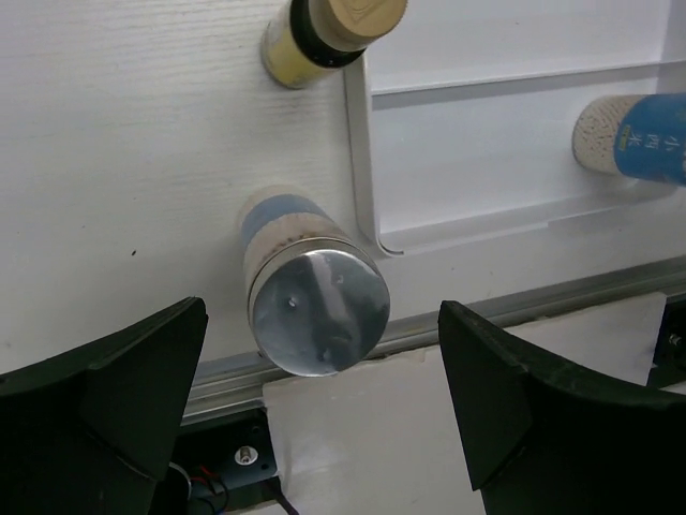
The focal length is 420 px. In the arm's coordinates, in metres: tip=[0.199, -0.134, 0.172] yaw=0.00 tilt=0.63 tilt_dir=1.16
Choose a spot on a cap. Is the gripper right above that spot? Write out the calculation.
Cap: at (318, 311)
Spot straight below the gripper: (310, 293)
Offset right in the picture ≈ 0.003 m
Offset up in the picture ≈ -0.008 m
Picture right, in the arm's axes = (cos(yaw), sin(yaw)) = (cos(0.00), sin(0.00)) = (1.000, 0.000)
Picture up, in the arm's axes = (-sin(yaw), cos(yaw)) = (0.000, 1.000)
Move = offset right × picture right + offset up × picture up = 0.003 × (1.000, 0.000) + (-0.008) × (0.000, 1.000) = (0.003, -0.008) m
Target = tip + move = (0.199, -0.134) + (0.003, -0.008) = (0.202, -0.142) m
Distance to move = √(0.003² + (-0.008)²) = 0.009 m
Lined up (within 0.02 m)? 0.009 < 0.02, so yes
